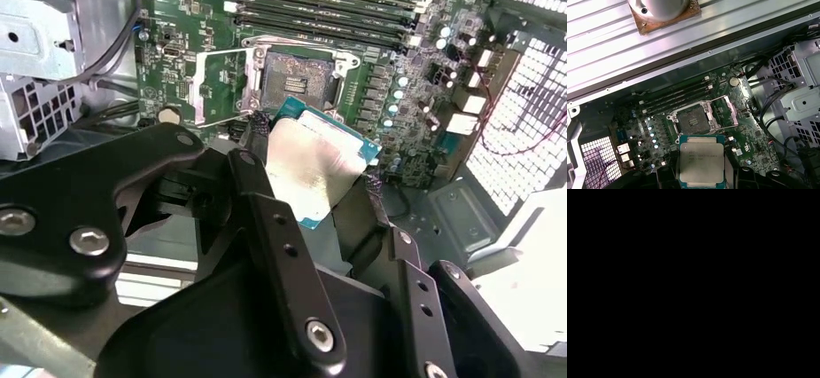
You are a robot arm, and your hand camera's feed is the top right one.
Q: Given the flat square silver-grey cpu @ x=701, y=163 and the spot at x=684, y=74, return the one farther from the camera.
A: spot at x=684, y=74
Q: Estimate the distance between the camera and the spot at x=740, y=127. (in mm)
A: 338
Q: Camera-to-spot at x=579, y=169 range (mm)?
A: 205
